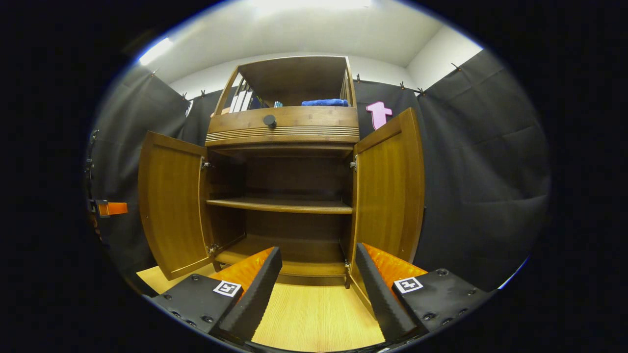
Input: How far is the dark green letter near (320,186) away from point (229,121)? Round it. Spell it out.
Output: dark green letter not found
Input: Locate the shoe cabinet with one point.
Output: (284,122)
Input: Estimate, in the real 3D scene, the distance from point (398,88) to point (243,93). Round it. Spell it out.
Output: forty-five centimetres
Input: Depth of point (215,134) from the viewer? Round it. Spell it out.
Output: fifteen centimetres
